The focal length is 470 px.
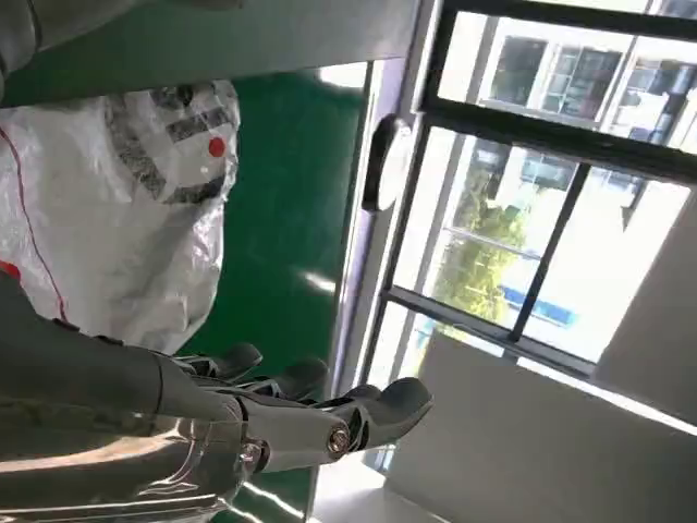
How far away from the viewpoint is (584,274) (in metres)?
3.602

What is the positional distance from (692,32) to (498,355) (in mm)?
2506

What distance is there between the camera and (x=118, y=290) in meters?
0.451

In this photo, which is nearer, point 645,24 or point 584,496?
point 645,24

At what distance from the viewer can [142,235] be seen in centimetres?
44.3

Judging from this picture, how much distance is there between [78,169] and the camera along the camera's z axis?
1.154ft

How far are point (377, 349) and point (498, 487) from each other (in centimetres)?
164.9

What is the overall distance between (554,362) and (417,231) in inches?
59.41

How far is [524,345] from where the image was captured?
3968mm

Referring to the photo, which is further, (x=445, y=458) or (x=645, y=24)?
(x=445, y=458)

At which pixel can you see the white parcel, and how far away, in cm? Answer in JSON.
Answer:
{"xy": [115, 229], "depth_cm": 41.4}

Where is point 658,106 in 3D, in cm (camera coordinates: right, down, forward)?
(187.2, -94.4, 302.5)

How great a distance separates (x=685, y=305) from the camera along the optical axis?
3234 mm

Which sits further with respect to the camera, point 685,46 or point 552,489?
point 552,489

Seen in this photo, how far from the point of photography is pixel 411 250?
4.239 m

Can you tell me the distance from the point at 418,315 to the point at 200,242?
4059 mm

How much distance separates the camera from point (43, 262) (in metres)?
0.367

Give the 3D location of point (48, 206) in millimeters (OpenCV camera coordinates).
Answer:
(-237, -44, 350)
